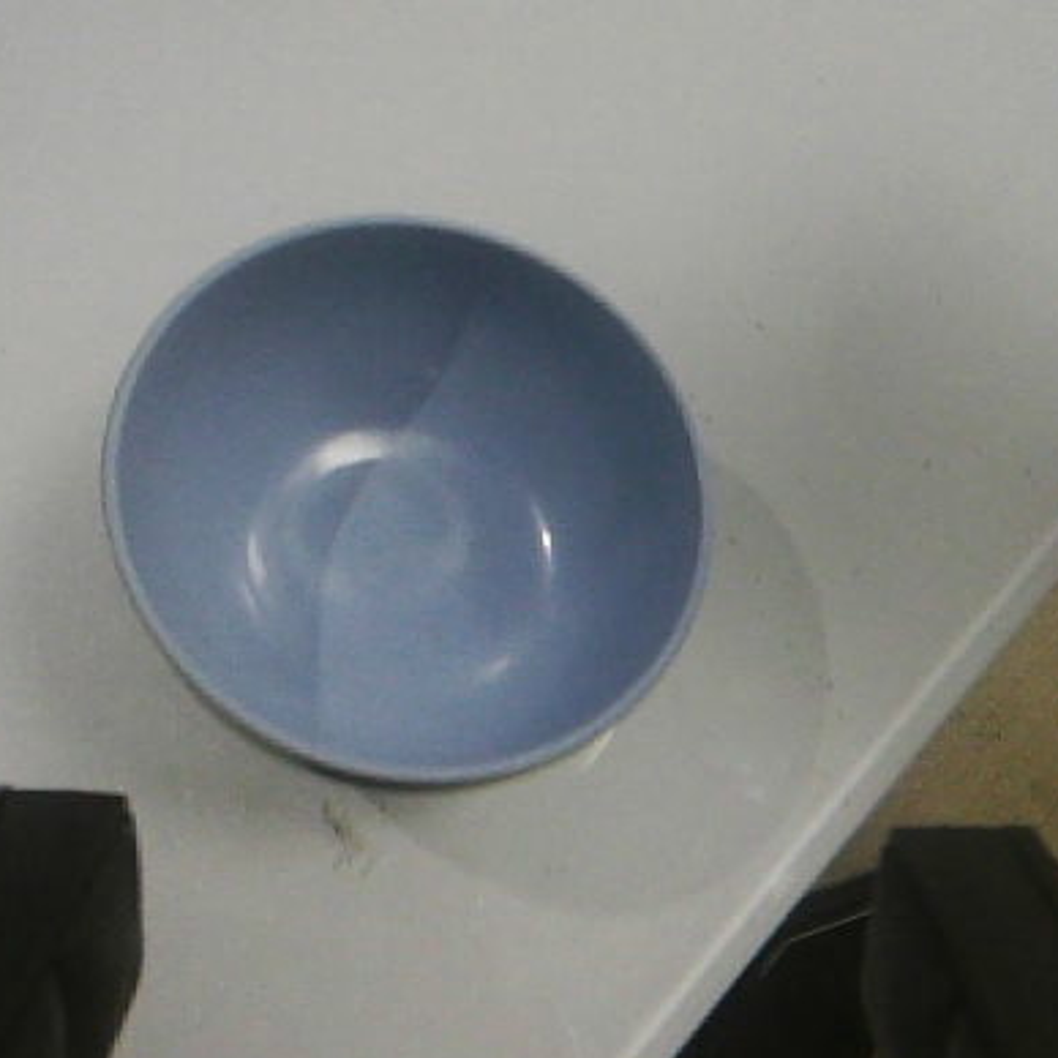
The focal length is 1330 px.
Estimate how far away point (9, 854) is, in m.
0.099
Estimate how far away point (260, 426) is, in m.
0.332
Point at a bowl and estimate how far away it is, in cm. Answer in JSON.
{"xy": [404, 503], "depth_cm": 35.3}
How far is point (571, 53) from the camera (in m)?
0.418
